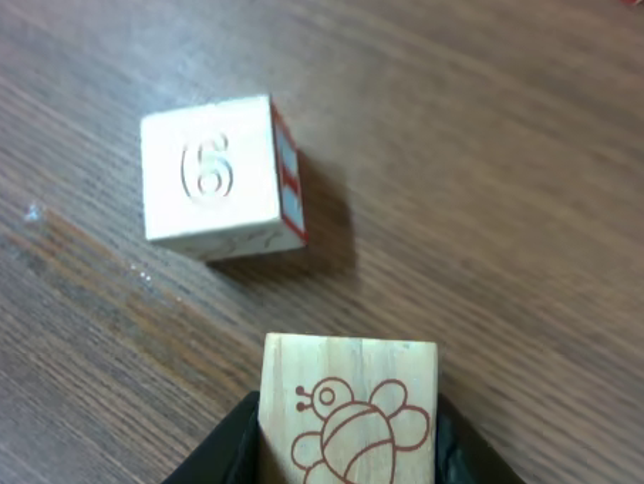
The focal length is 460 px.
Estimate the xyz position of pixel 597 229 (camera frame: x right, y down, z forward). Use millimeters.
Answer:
(71, -3, 115)

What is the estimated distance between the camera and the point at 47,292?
0.447ft

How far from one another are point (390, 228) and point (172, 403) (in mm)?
74

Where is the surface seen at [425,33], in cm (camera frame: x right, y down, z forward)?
(3.1, -6.1, 13.3)

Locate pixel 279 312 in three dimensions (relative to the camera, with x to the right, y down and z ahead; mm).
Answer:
(-11, 19, 124)

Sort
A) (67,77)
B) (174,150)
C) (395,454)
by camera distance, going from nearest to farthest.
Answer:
(395,454), (174,150), (67,77)

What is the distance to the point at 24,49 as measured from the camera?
0.155 metres

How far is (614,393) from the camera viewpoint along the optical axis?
10.7 cm

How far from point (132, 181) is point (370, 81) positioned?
0.075 m

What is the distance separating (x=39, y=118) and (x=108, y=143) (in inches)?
1.03

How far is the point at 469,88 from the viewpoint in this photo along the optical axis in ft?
0.420

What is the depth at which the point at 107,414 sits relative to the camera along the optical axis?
4.96 inches

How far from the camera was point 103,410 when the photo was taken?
0.126 meters

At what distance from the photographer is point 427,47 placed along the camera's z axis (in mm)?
132

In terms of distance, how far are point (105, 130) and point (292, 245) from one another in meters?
0.071

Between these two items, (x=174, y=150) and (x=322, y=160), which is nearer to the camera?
(x=174, y=150)

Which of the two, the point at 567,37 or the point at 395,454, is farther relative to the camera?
the point at 567,37

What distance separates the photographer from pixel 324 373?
0.265ft

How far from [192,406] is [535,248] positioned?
0.099 meters

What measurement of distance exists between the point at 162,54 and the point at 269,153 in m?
0.071

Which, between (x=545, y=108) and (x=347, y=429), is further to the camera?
(x=545, y=108)

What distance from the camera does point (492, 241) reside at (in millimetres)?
119

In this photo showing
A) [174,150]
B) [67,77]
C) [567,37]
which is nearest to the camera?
[174,150]
